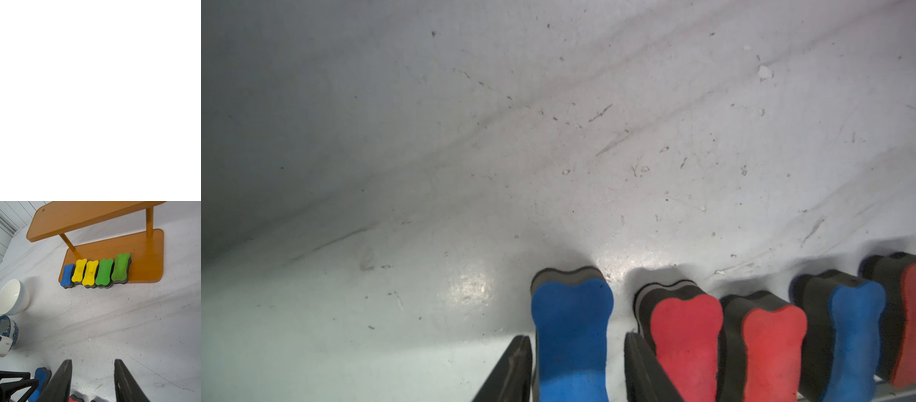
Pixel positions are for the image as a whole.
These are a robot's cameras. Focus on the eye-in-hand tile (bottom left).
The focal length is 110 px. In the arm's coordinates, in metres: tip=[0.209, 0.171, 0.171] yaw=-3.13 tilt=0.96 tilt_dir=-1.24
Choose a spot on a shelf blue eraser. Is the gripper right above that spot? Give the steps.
Shelf blue eraser: at (67, 275)
Spot straight below the gripper: (124, 360)
Offset right in the picture ≈ -0.140 m
Offset up in the picture ≈ 0.212 m
Picture right, in the arm's axes = (cos(yaw), sin(yaw)) = (cos(-3.13), sin(-3.13)) = (-1.000, -0.012)
Picture up, in the arm's axes = (-sin(yaw), cos(yaw)) = (0.012, -1.000)
Move = offset right × picture right + offset up × picture up = -0.140 × (-1.000, -0.012) + 0.212 × (0.012, -1.000) = (0.143, -0.210) m
Target = tip + move = (0.209, 0.171) + (0.143, -0.210) = (0.352, -0.039) m
Length of the move = √(0.143² + (-0.210)²) = 0.254 m
Lined up (within 0.02 m)? 0.254 ≥ 0.02, so no
